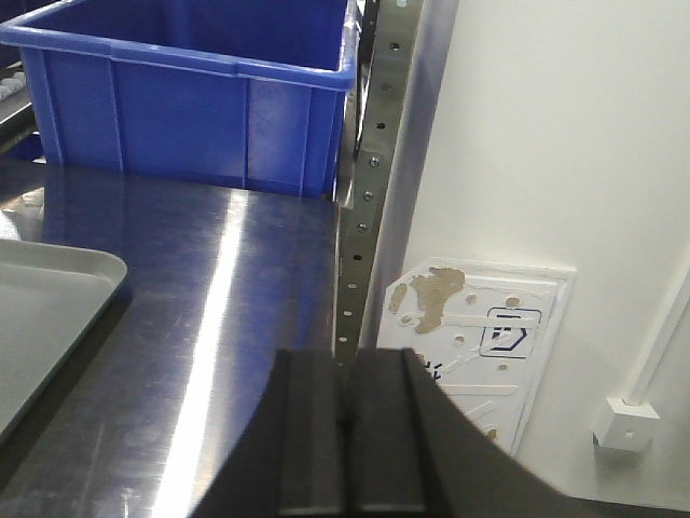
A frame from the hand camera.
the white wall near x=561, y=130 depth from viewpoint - 31 inches.
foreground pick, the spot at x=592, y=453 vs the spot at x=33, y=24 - The spot at x=33, y=24.
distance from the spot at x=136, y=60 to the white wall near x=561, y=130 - 23 inches.
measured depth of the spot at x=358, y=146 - 28 inches.
